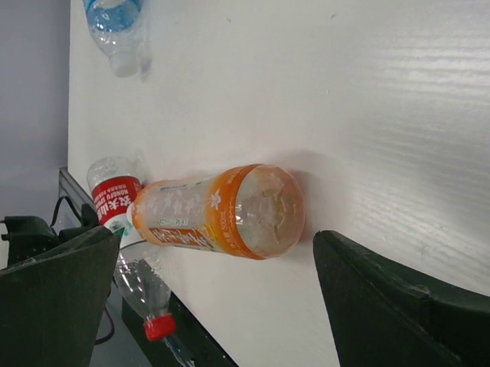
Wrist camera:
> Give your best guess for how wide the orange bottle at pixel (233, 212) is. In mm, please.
Approx. 53 millimetres
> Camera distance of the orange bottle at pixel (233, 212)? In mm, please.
Approx. 214 millimetres
